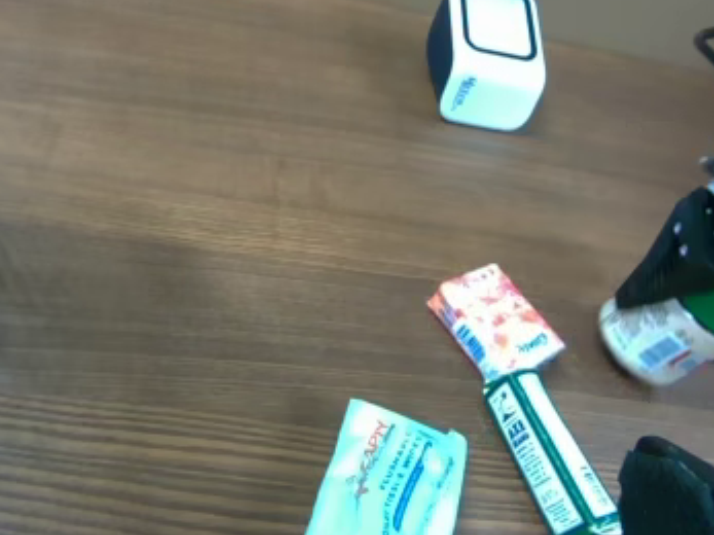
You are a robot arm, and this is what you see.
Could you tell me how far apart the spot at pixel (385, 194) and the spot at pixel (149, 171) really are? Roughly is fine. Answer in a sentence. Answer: That's roughly 18 centimetres.
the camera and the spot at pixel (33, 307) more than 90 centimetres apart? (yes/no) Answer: No.
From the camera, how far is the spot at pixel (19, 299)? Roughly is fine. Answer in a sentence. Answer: Its depth is about 37 centimetres.
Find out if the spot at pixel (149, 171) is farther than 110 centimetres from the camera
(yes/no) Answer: No.
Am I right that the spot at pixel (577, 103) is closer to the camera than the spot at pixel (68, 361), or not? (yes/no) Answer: No.
